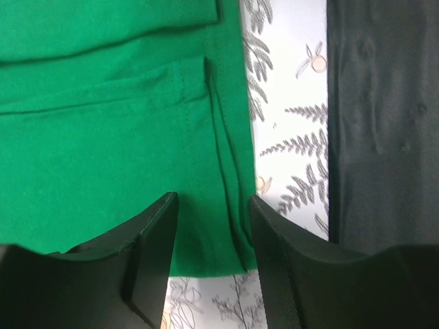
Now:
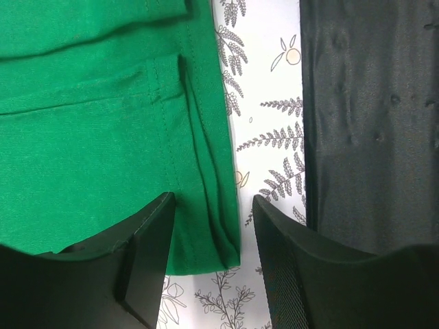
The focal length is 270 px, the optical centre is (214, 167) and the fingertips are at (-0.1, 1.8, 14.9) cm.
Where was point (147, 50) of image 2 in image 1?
[174, 52]
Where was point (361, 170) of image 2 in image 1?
[386, 179]
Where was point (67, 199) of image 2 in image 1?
[88, 198]
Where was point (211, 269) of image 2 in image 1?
[230, 273]
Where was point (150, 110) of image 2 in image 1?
[174, 111]
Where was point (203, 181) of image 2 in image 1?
[224, 183]
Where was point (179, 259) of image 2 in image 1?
[199, 262]
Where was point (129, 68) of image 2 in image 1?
[155, 69]
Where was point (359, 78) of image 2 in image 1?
[384, 86]
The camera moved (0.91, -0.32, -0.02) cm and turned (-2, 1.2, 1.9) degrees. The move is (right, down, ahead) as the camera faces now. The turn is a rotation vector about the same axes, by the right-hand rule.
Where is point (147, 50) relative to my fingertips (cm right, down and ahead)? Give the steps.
Match in image 1: (174, 52)
Lens distortion: small
Corrected for the turn = (174, 52) rotated by (2, -1.2, -1.9) degrees = (164, 42)
Disparity in x = 164 − 147 = 17 px
Pixels from centre = 164 − 214 = -50 px
Depth = (focal length × move right − pixels from centre × move ahead) / disparity = (270 × 0.91 − (-50) × (-0.02)) / 17 = (245.7 − 1) / 17 = 244.7 / 17 = 14.4 cm
Right of the camera = (x − centre x) × depth / focal length = (147 − 214) × 14.4 / 270 = -3.6 cm
Down from the camera = (y − centre y) × depth / focal length = (50 − 167) × 14.4 / 270 = -6.2 cm
From the fingertips = (right, down, depth) − fingertips = (-3.6, -6.2, 14.4) − (-0.1, 1.8, 14.9) = (-3.5, -8.0, -0.5) cm
Would the fingertips close on that exact spot? no
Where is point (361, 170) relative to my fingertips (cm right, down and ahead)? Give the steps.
Match in image 1: (386, 179)
Lens distortion: small
Corrected for the turn = (386, 179) rotated by (2, -1.2, -1.9) degrees = (378, 164)
Disparity in x = 378 − 361 = 17 px
Pixels from centre = 378 − 214 = 164 px
Depth = (focal length × move right − pixels from centre × move ahead) / disparity = (270 × 0.91 − 164 × (-0.02)) / 17 = (245.7 − (-3.28)) / 17 = 248.98 / 17 = 14.6 cm
Right of the camera ≈ 8.1 cm
Down from the camera ≈ 0.2 cm
From the fingertips = (right, down, depth) − fingertips = (8.1, 0.2, 14.6) − (-0.1, 1.8, 14.9) = (8.2, -1.6, -0.3) cm
Would the fingertips close on that exact spot? no
